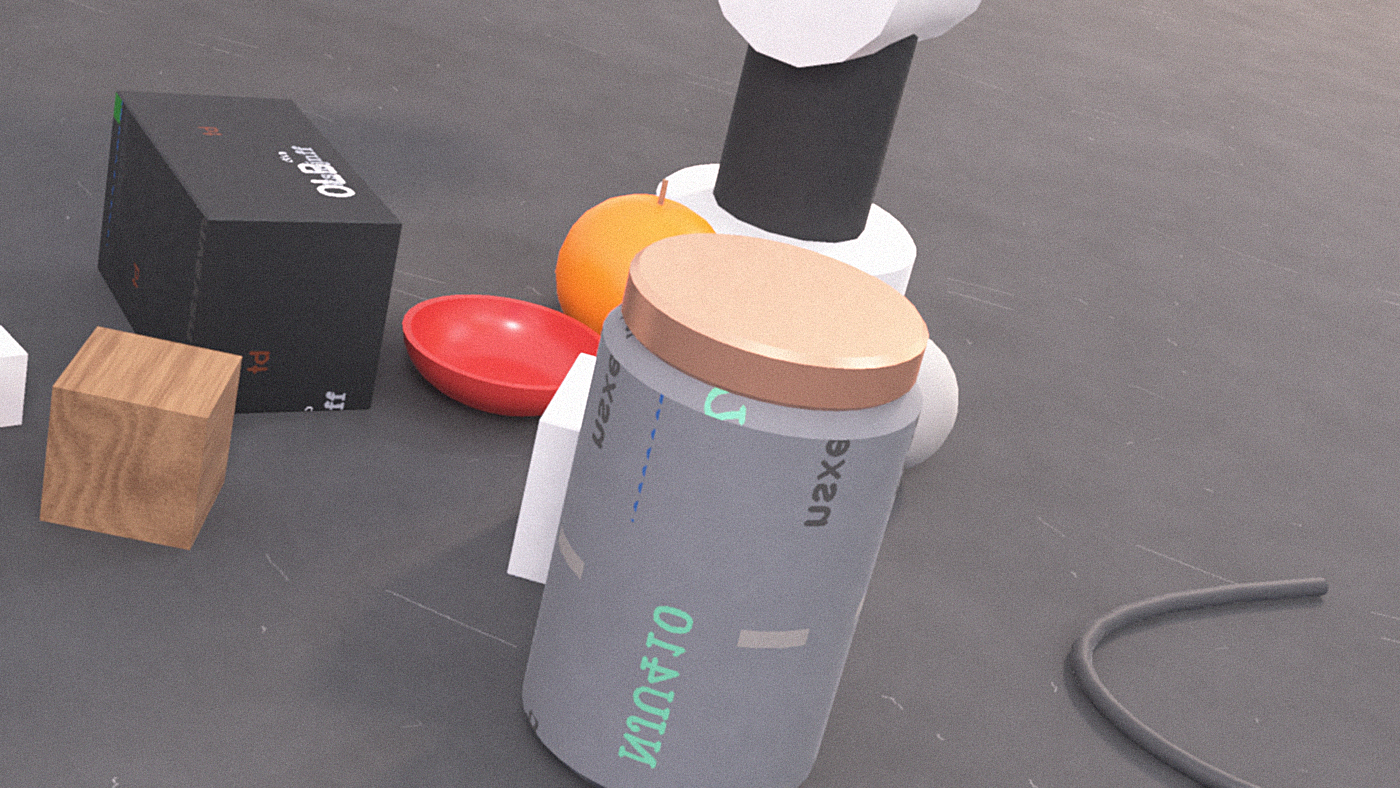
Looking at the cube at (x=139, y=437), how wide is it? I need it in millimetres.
~58 millimetres
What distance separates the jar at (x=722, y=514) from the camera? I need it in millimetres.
~491 millimetres
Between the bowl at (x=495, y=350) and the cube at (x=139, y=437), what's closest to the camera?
The cube
